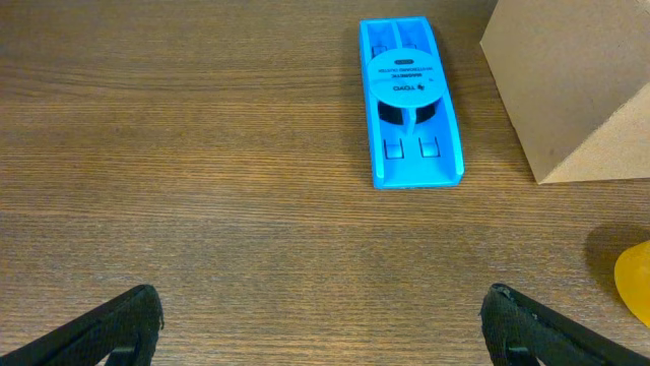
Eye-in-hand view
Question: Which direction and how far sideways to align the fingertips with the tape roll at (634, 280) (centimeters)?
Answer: 15.3 cm right

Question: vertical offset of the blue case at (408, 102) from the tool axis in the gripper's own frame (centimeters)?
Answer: 2.8 cm up

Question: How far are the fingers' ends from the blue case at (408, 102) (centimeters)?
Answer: 14.7 cm

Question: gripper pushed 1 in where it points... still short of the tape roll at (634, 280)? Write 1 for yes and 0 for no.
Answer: 1

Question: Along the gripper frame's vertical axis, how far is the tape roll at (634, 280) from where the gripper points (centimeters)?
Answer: 4.1 cm down

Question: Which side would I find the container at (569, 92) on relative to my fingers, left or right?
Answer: Right

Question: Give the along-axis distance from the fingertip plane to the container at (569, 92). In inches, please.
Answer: 4.0 in

